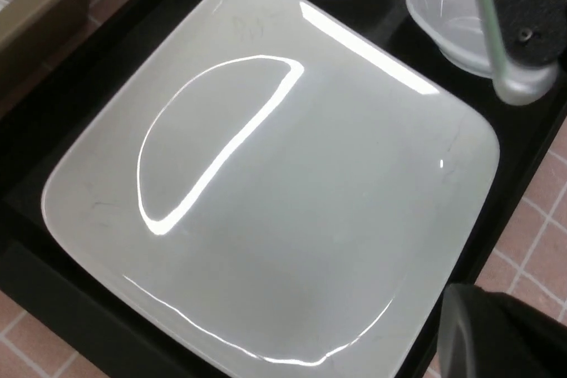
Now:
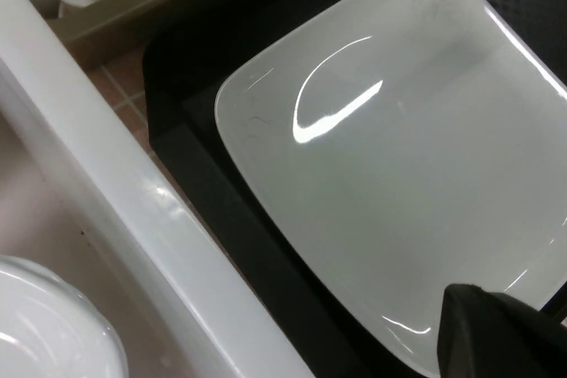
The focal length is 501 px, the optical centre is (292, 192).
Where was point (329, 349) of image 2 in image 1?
out of view
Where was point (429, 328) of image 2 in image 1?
[327, 355]
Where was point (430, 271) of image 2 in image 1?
[317, 299]
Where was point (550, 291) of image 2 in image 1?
[437, 283]
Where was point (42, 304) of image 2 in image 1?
out of view
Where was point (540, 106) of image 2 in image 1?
[391, 95]
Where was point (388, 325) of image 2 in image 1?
[285, 369]
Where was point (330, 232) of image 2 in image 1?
[206, 294]
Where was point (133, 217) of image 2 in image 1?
out of view
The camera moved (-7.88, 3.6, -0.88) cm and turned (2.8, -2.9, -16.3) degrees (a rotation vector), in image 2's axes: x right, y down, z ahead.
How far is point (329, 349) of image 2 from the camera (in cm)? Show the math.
Same point in image 1: out of view, so can't triangulate
Estimated depth ≈ 28.0 cm
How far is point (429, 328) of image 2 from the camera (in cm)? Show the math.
Same point in image 1: (327, 355)
Lens distortion: small
Without the rotation = (327, 355) rotated by (-2.8, 2.9, 16.3) degrees = (301, 390)
Shift in x = 301 - 429 = -128 px
Pixels from centre = 301 - 292 = 9 px
Depth = (focal length × move right - pixels from centre × move ahead) / shift = (501 × (-7.88) - 9 × (-0.88)) / (-128) = (-3947.88 - (-7.92)) / (-128) = -3939.96 / (-128) = 30.8 cm
